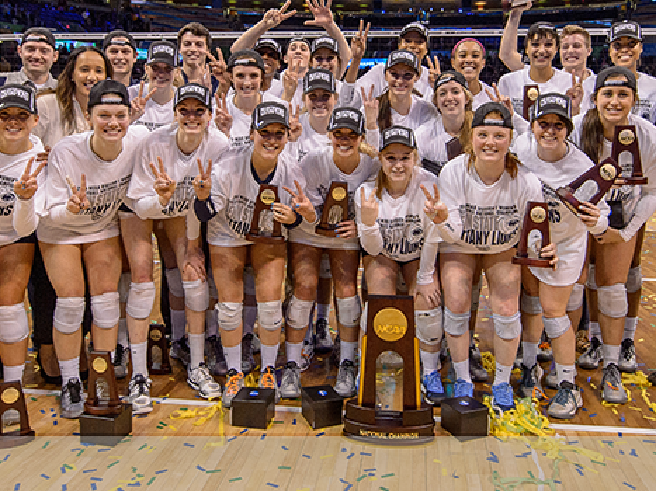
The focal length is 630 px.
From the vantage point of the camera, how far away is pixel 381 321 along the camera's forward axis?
3.03 meters

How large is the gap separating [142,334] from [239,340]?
1.73 feet

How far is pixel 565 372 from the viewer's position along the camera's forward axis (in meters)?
3.28

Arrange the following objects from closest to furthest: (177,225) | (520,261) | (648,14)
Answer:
1. (520,261)
2. (177,225)
3. (648,14)

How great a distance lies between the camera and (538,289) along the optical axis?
335 cm

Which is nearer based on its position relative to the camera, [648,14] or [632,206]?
[632,206]

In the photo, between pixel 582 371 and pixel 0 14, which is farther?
pixel 0 14

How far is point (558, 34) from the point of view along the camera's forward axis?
14.5 ft

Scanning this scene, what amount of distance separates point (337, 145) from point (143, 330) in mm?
1465

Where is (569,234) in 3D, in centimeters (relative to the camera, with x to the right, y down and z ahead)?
(124, -5, 321)

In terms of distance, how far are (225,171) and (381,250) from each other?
0.93 meters

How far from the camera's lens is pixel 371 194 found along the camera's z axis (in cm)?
318

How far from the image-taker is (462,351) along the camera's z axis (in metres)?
3.34

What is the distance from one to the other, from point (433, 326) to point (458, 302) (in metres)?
0.20

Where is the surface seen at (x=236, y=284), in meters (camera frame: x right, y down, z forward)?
(-0.50, 0.21, 3.45)

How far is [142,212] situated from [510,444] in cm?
213

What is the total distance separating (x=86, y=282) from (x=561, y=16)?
2558 centimetres

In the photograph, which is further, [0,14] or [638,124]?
[0,14]

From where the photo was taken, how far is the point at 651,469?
2.72m

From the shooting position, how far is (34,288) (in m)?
3.74

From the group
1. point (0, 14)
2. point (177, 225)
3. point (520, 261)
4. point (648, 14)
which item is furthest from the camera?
point (648, 14)

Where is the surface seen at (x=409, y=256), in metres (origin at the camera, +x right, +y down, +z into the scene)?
(0.45, 0.06, 3.44)

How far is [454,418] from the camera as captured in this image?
303cm
